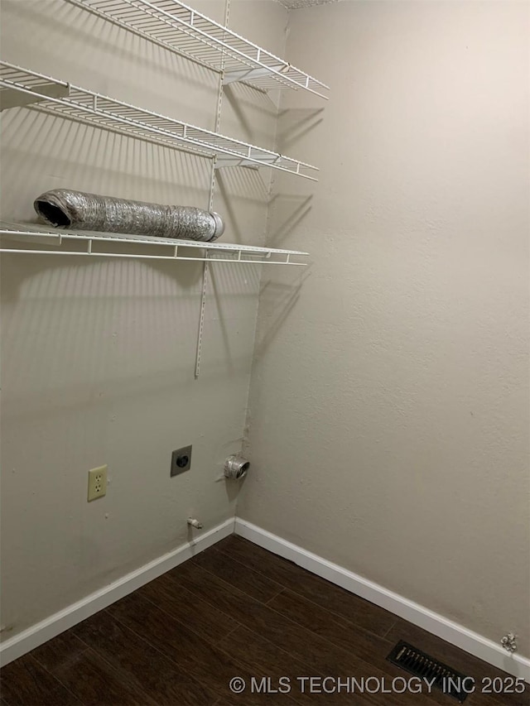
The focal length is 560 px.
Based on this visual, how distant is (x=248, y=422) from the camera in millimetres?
2264

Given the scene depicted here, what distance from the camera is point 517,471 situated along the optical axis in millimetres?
1662

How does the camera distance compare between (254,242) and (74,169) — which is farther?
(254,242)

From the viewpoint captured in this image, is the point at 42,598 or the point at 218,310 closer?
the point at 42,598

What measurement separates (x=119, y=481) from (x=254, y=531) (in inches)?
28.6

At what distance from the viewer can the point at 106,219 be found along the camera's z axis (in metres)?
1.40

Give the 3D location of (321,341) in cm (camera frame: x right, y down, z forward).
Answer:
(21, -4, 203)

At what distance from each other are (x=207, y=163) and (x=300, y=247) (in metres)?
0.46

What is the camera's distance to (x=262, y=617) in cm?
182

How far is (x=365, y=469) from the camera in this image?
6.46ft

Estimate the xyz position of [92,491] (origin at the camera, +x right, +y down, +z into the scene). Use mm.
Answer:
(-520, 416, 1671)

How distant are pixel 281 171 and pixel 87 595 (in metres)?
1.61

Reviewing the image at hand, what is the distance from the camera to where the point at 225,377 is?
211cm

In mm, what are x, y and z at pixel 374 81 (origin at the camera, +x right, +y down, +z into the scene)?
(363, -897, 1834)

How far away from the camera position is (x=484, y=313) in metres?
1.68

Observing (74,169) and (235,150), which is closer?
(74,169)

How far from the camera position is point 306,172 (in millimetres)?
2012

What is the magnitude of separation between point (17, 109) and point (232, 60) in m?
0.76

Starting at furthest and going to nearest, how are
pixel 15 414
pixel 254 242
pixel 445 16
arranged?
pixel 254 242
pixel 445 16
pixel 15 414

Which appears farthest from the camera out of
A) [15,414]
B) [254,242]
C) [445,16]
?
[254,242]

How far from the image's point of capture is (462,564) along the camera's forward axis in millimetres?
1784

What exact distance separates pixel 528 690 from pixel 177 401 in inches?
55.1

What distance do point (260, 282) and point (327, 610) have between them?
1.21m
